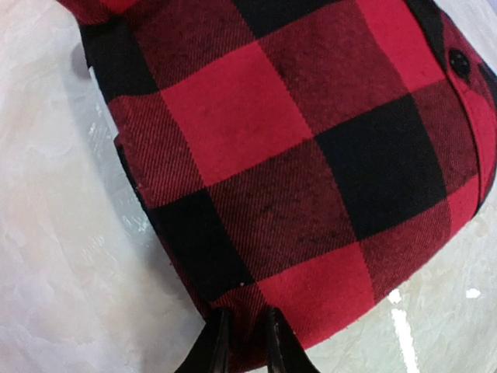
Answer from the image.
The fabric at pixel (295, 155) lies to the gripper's right.
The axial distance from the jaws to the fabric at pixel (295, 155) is 2 cm.
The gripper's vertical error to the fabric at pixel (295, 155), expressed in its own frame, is 6 cm up.
